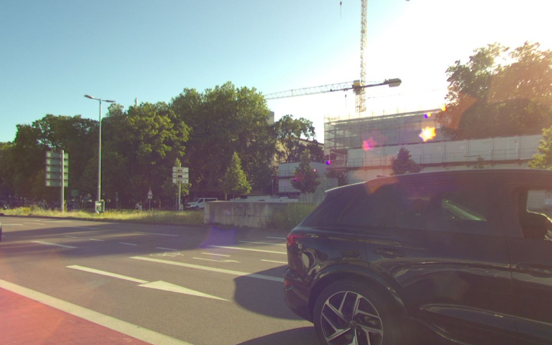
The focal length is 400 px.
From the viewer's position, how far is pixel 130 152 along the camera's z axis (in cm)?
6294

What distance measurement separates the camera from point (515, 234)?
2727mm

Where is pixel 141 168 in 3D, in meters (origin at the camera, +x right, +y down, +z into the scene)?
(-23.62, -0.74, 67.77)

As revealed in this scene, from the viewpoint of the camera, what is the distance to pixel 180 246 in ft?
38.5

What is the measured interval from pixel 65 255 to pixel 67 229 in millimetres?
10518

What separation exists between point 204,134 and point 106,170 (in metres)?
21.5

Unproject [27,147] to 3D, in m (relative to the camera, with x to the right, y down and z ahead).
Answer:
(-50.10, -4.85, 76.98)

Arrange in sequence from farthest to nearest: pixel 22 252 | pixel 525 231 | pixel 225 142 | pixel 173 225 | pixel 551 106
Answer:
pixel 225 142 → pixel 551 106 → pixel 173 225 → pixel 22 252 → pixel 525 231

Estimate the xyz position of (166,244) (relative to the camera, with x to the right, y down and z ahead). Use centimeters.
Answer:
(-357, 226, 1257)

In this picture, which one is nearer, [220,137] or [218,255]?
[218,255]

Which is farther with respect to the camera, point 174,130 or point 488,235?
point 174,130

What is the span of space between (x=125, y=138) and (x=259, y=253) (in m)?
56.8

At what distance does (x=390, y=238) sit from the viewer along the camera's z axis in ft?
10.5

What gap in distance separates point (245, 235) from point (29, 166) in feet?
258

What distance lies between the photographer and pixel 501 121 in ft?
202

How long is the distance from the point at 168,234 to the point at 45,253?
5621 millimetres

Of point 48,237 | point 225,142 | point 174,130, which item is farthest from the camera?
point 225,142

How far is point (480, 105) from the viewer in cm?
5514

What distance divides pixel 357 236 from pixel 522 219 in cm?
116

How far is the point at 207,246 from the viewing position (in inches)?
456

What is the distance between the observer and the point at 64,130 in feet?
247

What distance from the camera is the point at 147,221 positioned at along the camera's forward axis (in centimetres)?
2163

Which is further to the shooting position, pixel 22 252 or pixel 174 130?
pixel 174 130
